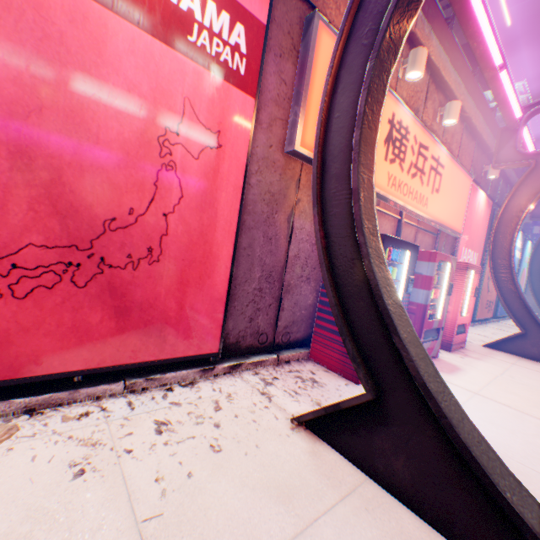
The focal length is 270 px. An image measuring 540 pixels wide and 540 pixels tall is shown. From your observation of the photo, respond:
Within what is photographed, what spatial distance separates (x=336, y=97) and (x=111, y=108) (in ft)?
6.54

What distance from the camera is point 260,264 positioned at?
362 cm

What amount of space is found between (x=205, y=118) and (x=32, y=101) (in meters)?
1.35

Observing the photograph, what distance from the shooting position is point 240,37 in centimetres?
284

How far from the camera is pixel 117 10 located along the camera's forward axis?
2.16 m

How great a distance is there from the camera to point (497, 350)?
694 cm

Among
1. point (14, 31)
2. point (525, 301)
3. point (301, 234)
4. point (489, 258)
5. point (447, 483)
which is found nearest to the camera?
point (447, 483)

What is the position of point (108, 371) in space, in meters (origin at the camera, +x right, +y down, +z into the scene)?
(-1.57, 0.99, 2.63)

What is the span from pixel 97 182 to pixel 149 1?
1.61 m

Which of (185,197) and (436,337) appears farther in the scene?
(436,337)

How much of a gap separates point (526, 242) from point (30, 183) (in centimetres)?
2093

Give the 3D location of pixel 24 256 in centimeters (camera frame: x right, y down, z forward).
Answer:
(-183, -10, 202)

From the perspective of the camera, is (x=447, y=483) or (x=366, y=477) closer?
(x=447, y=483)

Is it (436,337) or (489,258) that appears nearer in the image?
(436,337)

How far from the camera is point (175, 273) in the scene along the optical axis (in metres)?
2.76

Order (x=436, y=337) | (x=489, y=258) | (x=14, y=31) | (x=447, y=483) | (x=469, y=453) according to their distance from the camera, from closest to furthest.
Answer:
(x=469, y=453), (x=447, y=483), (x=14, y=31), (x=436, y=337), (x=489, y=258)

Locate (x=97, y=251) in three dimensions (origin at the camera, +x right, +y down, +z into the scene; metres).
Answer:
(-1.47, -0.15, 2.30)

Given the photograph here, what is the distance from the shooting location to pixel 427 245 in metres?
7.00

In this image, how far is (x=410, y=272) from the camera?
4145 millimetres

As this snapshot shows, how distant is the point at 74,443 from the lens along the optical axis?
1.93 meters

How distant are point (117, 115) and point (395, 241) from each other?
3444 millimetres

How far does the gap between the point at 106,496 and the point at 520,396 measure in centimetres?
539

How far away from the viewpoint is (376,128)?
2.41 meters
